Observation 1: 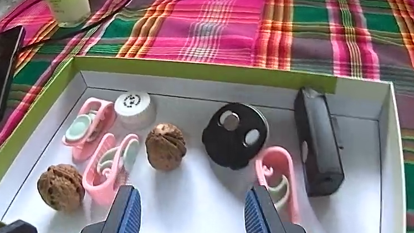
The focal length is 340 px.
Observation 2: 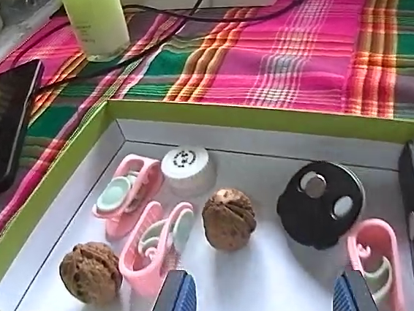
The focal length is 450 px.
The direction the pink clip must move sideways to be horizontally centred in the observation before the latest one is left.
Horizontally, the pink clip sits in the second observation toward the right.
